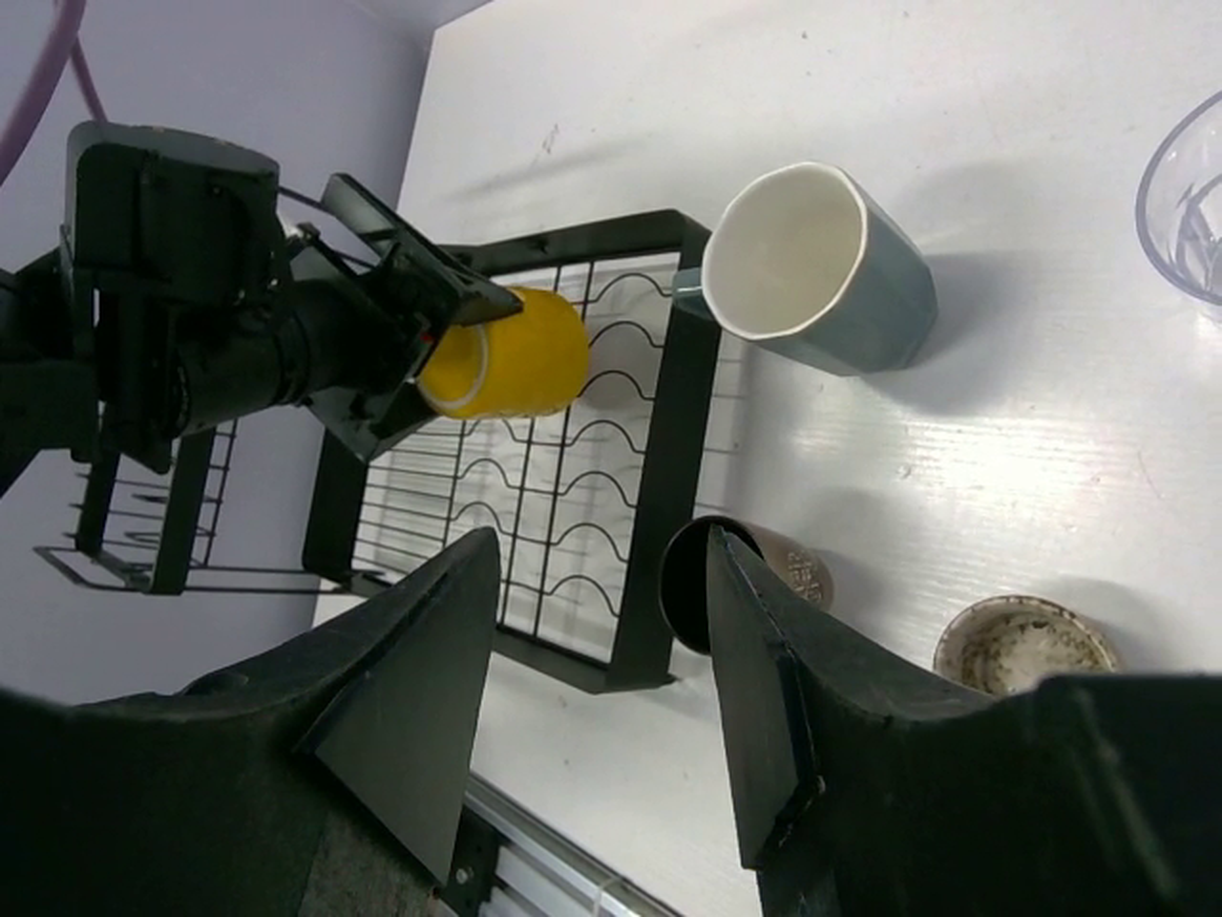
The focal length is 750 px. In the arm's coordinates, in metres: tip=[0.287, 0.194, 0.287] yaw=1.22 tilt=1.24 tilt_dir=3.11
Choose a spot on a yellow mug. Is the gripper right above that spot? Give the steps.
Yellow mug: at (520, 363)
Spot straight below the gripper: (1000, 596)
Offset right in the image ≈ -0.236 m
Offset up in the image ≈ 0.146 m
Image right, in the arm's axes = (cos(yaw), sin(yaw)) = (cos(1.22), sin(1.22)) = (0.344, 0.939)
Image up, in the arm's axes = (-sin(yaw), cos(yaw)) = (-0.939, 0.344)
Move = offset right × image right + offset up × image up = -0.236 × (0.344, 0.939) + 0.146 × (-0.939, 0.344) = (-0.218, -0.171) m
Target = tip + move = (0.287, 0.194) + (-0.218, -0.171) = (0.069, 0.023) m
Length of the move = √((-0.218)² + (-0.171)²) = 0.277 m
Lined up (within 0.02 m)? 0.277 ≥ 0.02, so no
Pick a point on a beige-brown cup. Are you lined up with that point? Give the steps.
Beige-brown cup: at (684, 558)
Spot straight below the gripper: (1000, 596)
Offset right in the image ≈ -0.138 m
Offset up in the image ≈ 0.023 m
Image right, in the arm's axes = (cos(yaw), sin(yaw)) = (cos(1.22), sin(1.22)) = (0.344, 0.939)
Image up, in the arm's axes = (-sin(yaw), cos(yaw)) = (-0.939, 0.344)
Move = offset right × image right + offset up × image up = -0.138 × (0.344, 0.939) + 0.023 × (-0.939, 0.344) = (-0.069, -0.122) m
Target = tip + move = (0.287, 0.194) + (-0.069, -0.122) = (0.218, 0.072) m
Length of the move = √((-0.069)² + (-0.122)²) = 0.140 m
Lined up (within 0.02 m)? 0.140 ≥ 0.02, so no
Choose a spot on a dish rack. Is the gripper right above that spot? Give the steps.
Dish rack: at (583, 488)
Spot straight below the gripper: (1000, 596)
Offset right in the image ≈ -0.275 m
Offset up in the image ≈ 0.088 m
Image right, in the arm's axes = (cos(yaw), sin(yaw)) = (cos(1.22), sin(1.22)) = (0.344, 0.939)
Image up, in the arm's axes = (-sin(yaw), cos(yaw)) = (-0.939, 0.344)
Move = offset right × image right + offset up × image up = -0.275 × (0.344, 0.939) + 0.088 × (-0.939, 0.344) = (-0.177, -0.228) m
Target = tip + move = (0.287, 0.194) + (-0.177, -0.228) = (0.110, -0.034) m
Length of the move = √((-0.177)² + (-0.228)²) = 0.289 m
Lined up (within 0.02 m)? 0.289 ≥ 0.02, so no
